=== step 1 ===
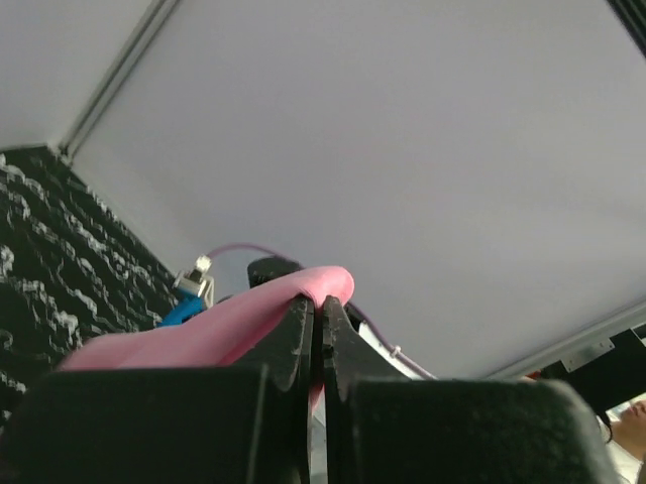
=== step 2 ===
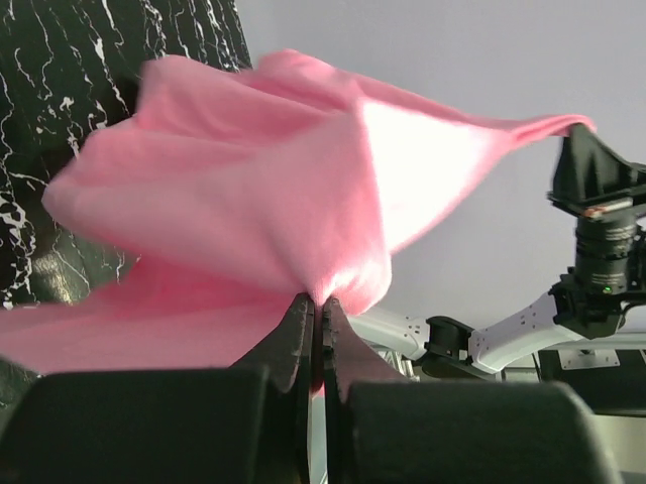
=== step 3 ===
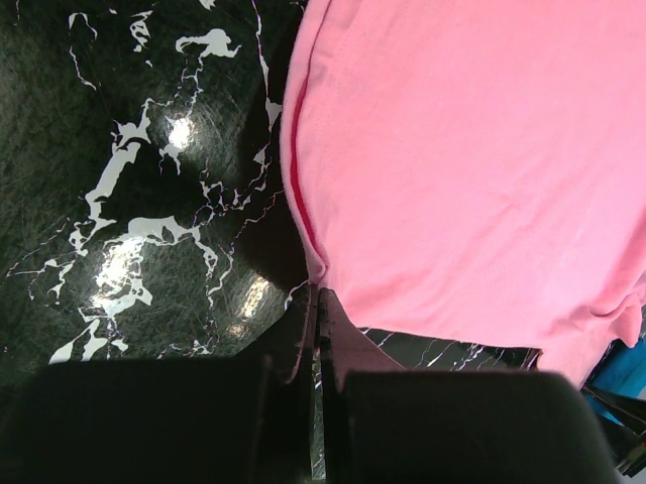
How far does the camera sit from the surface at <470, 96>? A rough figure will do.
0.22 m
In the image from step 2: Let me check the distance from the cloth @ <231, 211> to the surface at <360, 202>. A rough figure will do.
0.05 m
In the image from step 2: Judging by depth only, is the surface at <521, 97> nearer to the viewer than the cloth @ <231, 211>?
nope
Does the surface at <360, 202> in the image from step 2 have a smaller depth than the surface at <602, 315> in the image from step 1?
yep
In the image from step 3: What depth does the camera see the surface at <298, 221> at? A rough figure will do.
0.18 m
